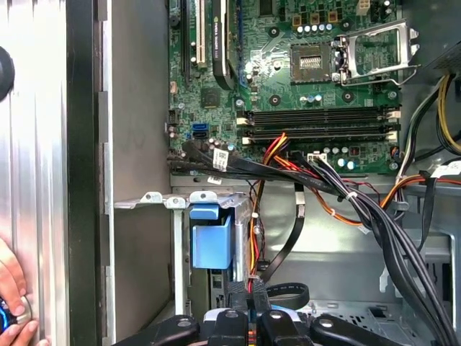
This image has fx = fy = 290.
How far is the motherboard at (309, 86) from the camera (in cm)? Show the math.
Real size ≈ 24.1 cm
Edges: (170, 86), (397, 86)
Apparent size = 397 - 170 = 227 px
Depth = focal length · real size / apparent size = 290 · 24.1 / 227 = 30.8 cm
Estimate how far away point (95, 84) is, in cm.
17.3
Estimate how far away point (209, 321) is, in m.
0.107
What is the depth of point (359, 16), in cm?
29.3
